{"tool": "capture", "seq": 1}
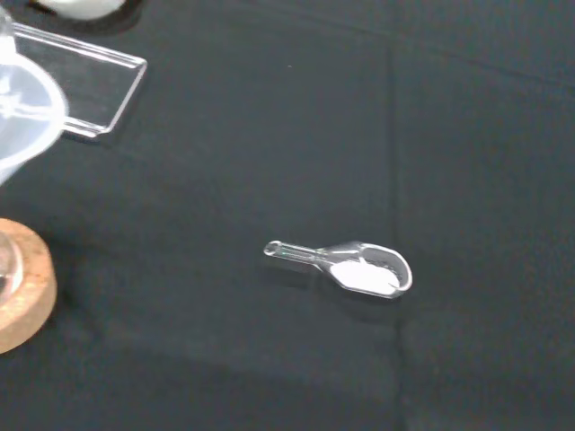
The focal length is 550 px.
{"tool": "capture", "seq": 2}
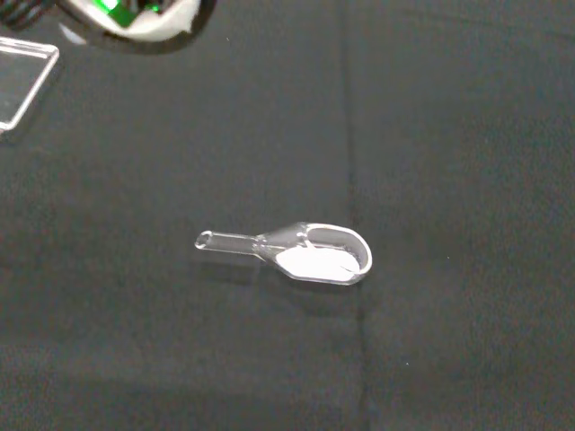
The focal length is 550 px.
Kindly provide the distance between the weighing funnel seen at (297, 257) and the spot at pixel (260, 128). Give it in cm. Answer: 12.4 centimetres
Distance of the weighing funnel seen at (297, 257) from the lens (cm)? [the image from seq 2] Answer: 32.9 centimetres
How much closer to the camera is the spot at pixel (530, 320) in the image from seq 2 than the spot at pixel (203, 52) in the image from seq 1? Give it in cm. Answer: 17.4 centimetres
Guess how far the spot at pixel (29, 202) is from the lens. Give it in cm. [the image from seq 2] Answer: 33.8 centimetres
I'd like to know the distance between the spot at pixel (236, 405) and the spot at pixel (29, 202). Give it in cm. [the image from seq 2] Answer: 17.8 centimetres
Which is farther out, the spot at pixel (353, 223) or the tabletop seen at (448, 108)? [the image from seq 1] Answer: the tabletop seen at (448, 108)
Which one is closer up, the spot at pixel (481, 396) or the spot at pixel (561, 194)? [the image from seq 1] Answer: the spot at pixel (481, 396)
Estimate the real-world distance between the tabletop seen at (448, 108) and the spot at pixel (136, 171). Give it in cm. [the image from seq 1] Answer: 31.6 centimetres
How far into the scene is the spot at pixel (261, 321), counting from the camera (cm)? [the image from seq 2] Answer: 31.1 centimetres
